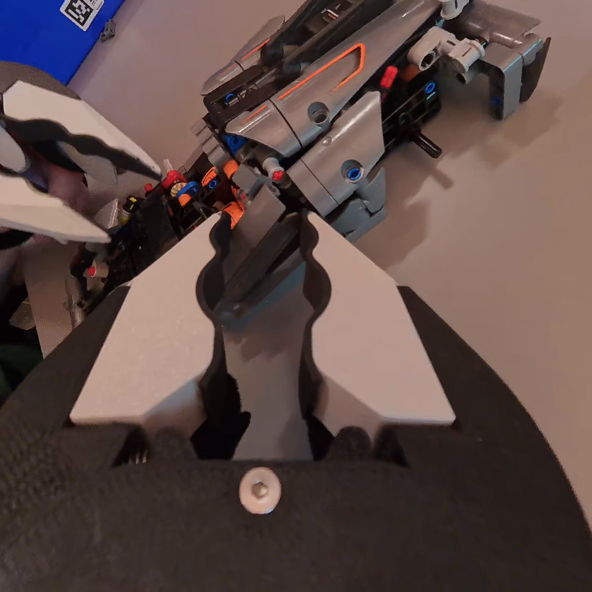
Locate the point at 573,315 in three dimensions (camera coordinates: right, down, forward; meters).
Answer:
(0.096, 0.005, 0.134)

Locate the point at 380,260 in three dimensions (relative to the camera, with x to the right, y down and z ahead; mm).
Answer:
(39, -19, 166)

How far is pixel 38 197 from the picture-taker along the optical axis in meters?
0.151

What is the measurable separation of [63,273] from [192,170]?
0.175 meters

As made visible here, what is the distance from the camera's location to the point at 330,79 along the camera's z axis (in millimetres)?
129

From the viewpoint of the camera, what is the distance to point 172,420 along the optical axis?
68 mm

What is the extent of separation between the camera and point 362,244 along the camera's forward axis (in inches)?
6.78

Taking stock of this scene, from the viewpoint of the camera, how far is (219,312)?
17.4cm

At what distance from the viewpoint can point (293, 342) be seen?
0.586 feet

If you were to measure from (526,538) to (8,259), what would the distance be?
39.5 cm

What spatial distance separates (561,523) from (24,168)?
277mm

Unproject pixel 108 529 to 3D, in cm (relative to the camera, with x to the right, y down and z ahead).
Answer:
(-2.5, 3.0, 4.8)

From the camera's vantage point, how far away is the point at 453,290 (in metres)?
0.152

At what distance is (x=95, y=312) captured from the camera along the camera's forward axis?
0.268 feet

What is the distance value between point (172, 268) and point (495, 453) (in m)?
0.082

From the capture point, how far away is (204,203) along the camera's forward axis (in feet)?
0.556

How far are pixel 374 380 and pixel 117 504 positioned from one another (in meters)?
0.048

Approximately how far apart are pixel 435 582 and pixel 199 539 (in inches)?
1.14
